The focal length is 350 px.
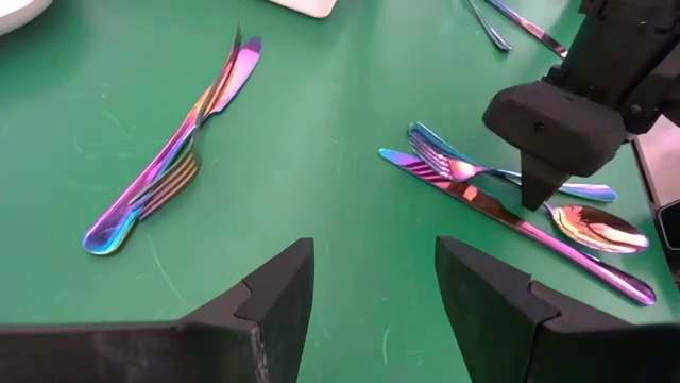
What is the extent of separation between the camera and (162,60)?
276 millimetres

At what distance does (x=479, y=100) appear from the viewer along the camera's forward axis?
1.123 ft

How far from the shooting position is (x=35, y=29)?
263mm

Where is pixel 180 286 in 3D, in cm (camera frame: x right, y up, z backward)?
(-9.1, -5.2, -19.3)

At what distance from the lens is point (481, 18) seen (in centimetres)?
42.8

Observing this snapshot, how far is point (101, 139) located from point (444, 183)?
9.71 inches

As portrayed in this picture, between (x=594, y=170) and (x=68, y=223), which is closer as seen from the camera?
(x=594, y=170)

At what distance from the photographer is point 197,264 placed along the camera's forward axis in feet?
0.66

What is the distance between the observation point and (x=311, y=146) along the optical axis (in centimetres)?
26.5

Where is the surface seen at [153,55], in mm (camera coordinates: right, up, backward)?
(-154, 113, -277)

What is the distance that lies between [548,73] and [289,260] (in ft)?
0.72

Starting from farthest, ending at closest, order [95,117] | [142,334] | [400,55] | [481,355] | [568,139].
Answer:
[400,55] → [95,117] → [568,139] → [481,355] → [142,334]

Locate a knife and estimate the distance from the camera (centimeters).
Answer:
(499, 214), 26.7 centimeters

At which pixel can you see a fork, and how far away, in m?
[446,164], 0.282 m

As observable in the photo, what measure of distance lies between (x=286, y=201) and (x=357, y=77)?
15.1cm

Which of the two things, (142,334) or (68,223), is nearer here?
(142,334)

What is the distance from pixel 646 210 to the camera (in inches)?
12.12

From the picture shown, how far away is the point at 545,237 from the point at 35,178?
34.9 cm

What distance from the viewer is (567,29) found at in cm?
47.3
